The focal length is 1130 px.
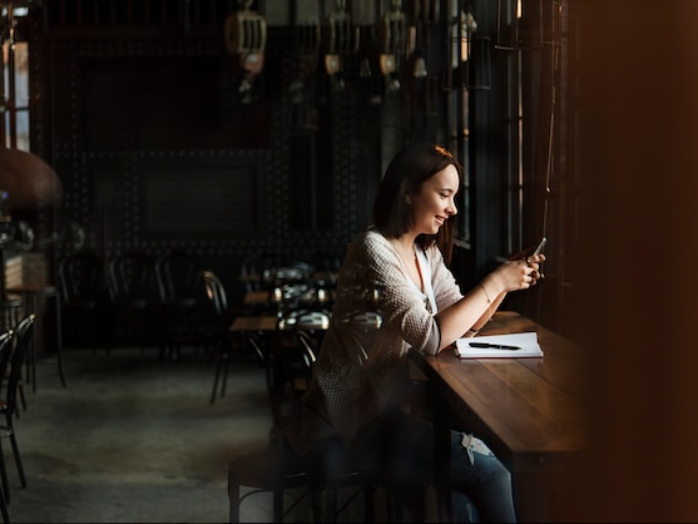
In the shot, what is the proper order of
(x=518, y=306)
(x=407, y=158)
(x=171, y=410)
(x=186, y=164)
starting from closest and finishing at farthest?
(x=518, y=306)
(x=407, y=158)
(x=171, y=410)
(x=186, y=164)

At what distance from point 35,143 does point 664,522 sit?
37.3 feet

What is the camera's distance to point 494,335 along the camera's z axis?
3007 mm

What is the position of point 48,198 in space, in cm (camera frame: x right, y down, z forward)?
(-302, -64, 1139)

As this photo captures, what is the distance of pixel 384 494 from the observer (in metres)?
3.43

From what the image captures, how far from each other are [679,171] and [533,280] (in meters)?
1.02

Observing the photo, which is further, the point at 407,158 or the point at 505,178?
the point at 505,178

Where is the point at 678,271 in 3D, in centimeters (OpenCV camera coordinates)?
(20, 1, 67)

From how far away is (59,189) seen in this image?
11.4 m

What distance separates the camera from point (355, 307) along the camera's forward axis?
284 centimetres

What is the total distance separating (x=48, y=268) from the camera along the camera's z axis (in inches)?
451

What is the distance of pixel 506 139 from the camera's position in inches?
127

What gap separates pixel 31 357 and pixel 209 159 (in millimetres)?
3119

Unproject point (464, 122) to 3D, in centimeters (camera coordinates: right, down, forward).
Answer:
(64, -77, 623)

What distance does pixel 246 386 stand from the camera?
9010 millimetres

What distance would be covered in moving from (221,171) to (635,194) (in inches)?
435

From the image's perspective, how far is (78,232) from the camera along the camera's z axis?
1134 cm

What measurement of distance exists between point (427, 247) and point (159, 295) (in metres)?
9.10

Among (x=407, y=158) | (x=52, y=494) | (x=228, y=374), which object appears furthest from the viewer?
(x=228, y=374)

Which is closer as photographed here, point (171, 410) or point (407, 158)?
point (407, 158)

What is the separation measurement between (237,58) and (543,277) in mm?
10207

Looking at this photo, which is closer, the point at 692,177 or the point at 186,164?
the point at 692,177

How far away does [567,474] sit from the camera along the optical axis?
2.27ft
